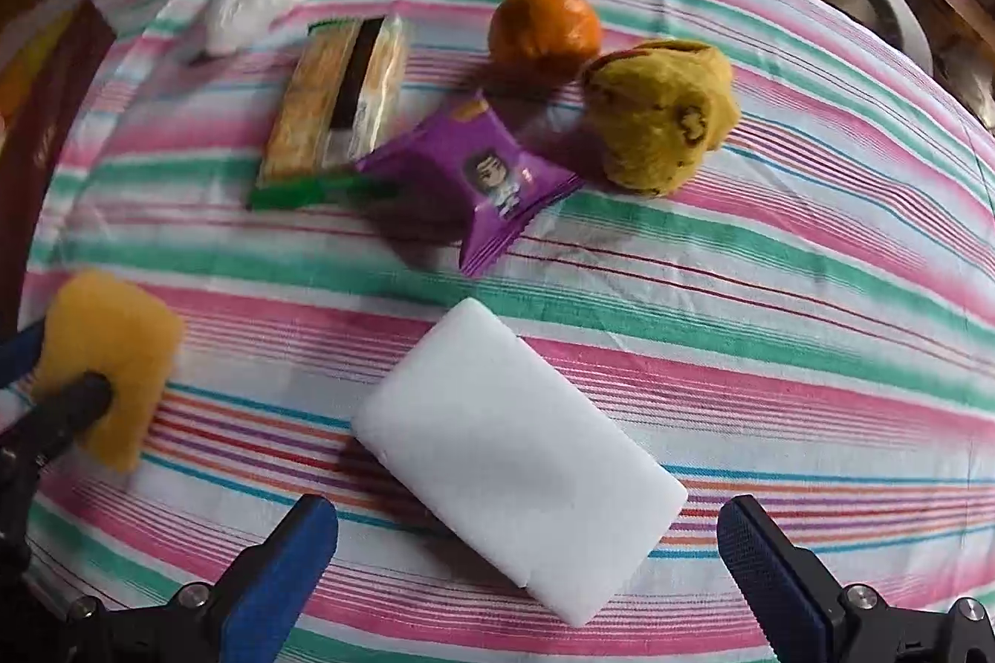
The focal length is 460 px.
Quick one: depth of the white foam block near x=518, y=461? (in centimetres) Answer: 12.5 cm
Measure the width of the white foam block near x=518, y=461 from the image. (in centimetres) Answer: 5.4 cm
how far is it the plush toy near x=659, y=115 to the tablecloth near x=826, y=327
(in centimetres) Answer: 11.7 cm
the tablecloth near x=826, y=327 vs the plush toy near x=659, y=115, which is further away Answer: The tablecloth
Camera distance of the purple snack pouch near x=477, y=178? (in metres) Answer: 0.134 m
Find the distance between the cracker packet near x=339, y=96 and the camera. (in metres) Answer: 0.147 m
